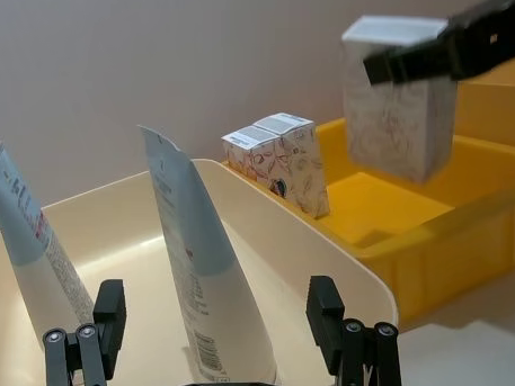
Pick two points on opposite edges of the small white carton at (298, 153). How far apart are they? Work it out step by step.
True size ≈ 10.9 cm
Edge pixels: (279, 114), (327, 212)
Apparent size = √((327 − 279)² + (212 − 114)²) = 109 px
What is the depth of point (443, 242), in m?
0.273
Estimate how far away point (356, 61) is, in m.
0.281
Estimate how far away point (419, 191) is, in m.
0.440
